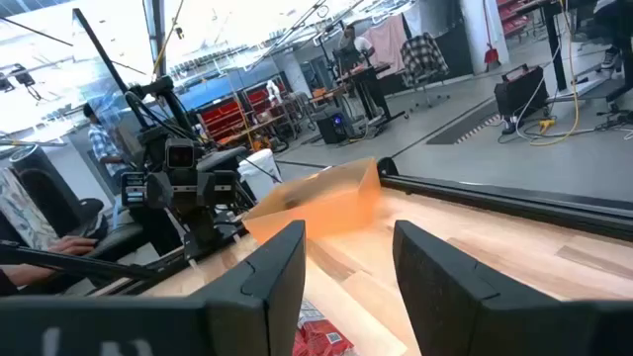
[INFO] the surface at (x=123, y=306)–the surface at (x=556, y=204) distance (cm): 49
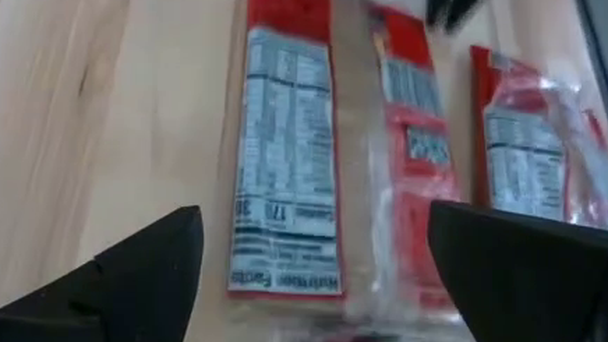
[INFO] the surface at (x=194, y=197)–the surface at (x=283, y=260) distance (cm): 4
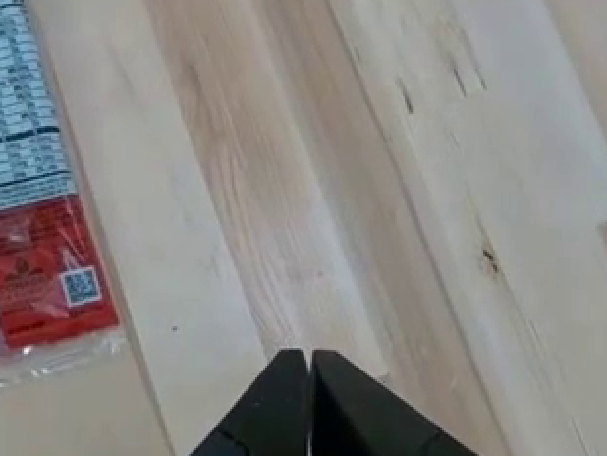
[INFO] the surface at (x=89, y=386)–the surface at (x=340, y=317) distance (cm): 10
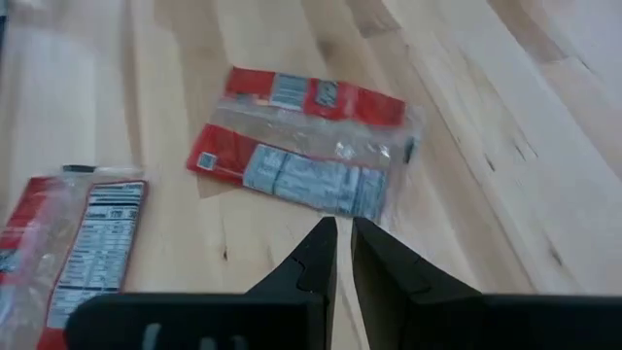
[INFO] the surface at (x=51, y=166)–the surface at (x=317, y=273) distance (cm): 32
